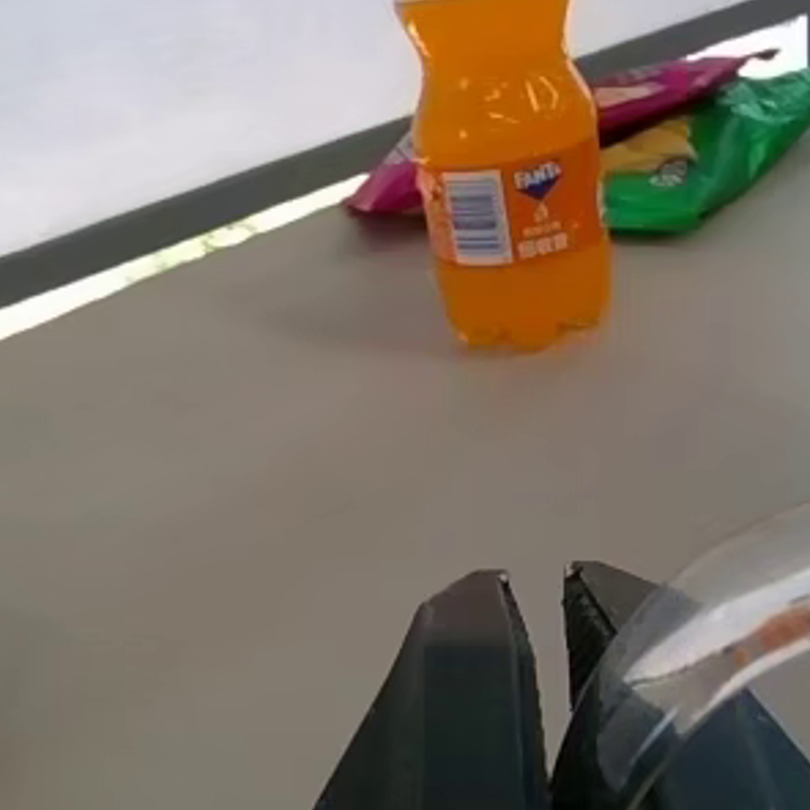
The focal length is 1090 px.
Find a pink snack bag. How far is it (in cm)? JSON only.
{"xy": [633, 97], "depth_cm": 52.7}
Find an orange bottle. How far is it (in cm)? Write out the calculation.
Position in the image: (507, 143)
Edges: (418, 110), (587, 90)
Span in pixels = sqrt((587 - 418)^2 + (110 - 90)^2) = 170 px
Real span ≈ 5.7 cm
Depth = focal length * real span / span in pixels = 1090 * 5.7 / 170 = 36.5 cm
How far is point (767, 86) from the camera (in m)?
0.550
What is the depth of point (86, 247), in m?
0.689
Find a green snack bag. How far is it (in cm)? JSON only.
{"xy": [671, 173], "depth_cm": 48.1}
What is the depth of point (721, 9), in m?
1.085
